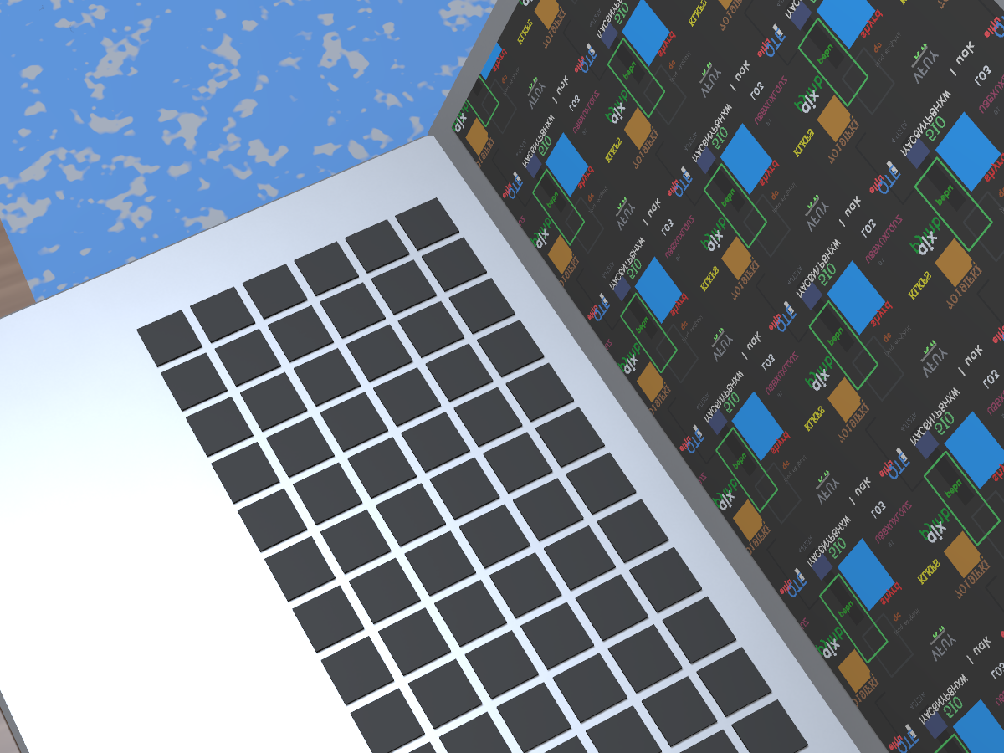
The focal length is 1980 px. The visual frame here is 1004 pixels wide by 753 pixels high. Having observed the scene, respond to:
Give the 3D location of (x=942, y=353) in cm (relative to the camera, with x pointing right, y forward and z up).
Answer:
(11.8, 52.9, 0.6)

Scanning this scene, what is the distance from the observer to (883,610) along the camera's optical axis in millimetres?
556

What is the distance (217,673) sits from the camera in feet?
1.904

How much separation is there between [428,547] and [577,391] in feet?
0.241

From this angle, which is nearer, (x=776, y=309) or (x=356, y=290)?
(x=776, y=309)

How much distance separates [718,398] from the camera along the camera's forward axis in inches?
23.46

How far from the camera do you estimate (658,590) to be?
1.954 ft

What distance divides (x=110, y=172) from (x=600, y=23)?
19.0cm

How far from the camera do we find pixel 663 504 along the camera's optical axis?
0.612 m

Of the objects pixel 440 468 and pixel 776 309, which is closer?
pixel 776 309

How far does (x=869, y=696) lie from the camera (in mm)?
564

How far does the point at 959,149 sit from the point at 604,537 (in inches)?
6.54

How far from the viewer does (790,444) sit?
576 millimetres

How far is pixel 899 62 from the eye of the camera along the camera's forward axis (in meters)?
0.528

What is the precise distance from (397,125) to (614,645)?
8.70 inches

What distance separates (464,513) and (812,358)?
0.119m

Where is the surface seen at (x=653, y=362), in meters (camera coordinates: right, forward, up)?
(0.047, 0.616, 0.004)

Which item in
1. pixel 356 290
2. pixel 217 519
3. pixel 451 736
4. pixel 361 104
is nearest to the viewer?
pixel 451 736

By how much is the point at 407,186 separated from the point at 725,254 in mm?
137

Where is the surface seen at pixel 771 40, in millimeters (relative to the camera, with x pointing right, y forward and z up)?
(77, 562, 95)

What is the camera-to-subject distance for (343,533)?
23.79 inches

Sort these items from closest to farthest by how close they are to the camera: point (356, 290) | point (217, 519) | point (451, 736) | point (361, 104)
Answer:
point (451, 736)
point (217, 519)
point (356, 290)
point (361, 104)
